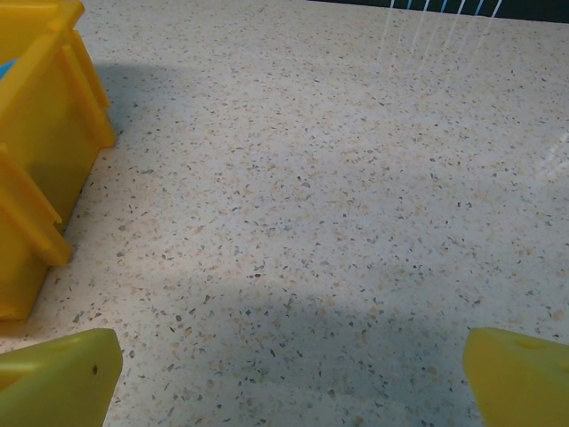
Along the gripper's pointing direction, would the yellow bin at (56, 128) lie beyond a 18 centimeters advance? No.
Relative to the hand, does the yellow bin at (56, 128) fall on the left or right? Left.
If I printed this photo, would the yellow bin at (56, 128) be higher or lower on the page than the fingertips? Higher.
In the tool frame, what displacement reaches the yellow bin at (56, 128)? Left: 11.8 centimeters / up: 3.5 centimeters / forward: 10.8 centimeters.
